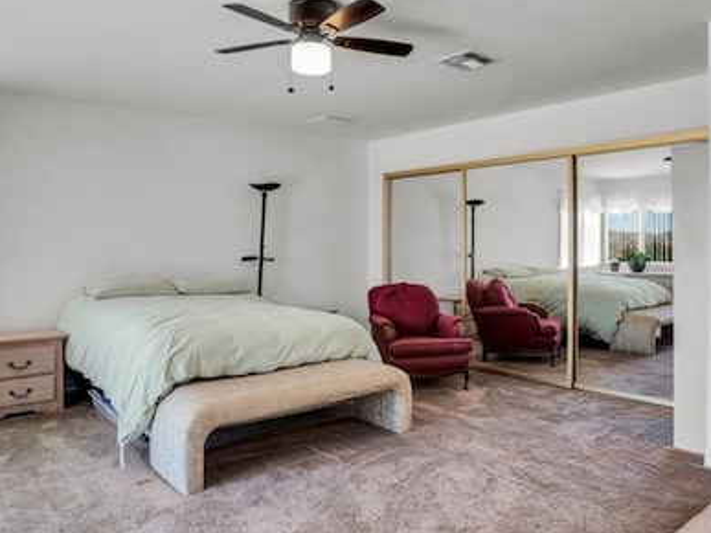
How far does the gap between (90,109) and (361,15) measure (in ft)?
11.2

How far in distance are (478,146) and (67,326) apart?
3958 mm

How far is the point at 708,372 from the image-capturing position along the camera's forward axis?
3.21m

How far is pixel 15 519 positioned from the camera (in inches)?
106

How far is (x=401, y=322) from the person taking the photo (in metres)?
5.27

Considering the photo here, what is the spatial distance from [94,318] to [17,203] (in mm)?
1333

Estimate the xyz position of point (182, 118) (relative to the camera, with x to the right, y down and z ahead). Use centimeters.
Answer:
(-162, -140, 561)

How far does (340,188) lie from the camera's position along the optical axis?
6753 mm

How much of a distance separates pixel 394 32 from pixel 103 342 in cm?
265

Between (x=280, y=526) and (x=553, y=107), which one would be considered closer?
(x=280, y=526)

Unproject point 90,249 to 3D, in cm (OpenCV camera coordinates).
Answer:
(-226, -15, 513)

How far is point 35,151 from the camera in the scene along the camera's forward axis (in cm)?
486

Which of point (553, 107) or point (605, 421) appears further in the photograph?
point (553, 107)

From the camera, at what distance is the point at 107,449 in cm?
361

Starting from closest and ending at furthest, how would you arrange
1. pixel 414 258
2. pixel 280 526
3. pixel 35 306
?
1. pixel 280 526
2. pixel 35 306
3. pixel 414 258

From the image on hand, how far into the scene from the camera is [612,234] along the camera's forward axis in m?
4.94

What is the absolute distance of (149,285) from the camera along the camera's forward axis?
16.5 feet

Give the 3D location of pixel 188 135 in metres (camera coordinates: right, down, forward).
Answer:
(-1.58, -1.25, 5.64)

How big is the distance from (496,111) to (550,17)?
7.23 ft

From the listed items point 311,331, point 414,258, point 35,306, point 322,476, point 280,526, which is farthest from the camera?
point 414,258

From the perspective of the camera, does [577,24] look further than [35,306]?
No

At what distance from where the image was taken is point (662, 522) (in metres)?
2.54

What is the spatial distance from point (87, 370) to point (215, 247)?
2.01 meters
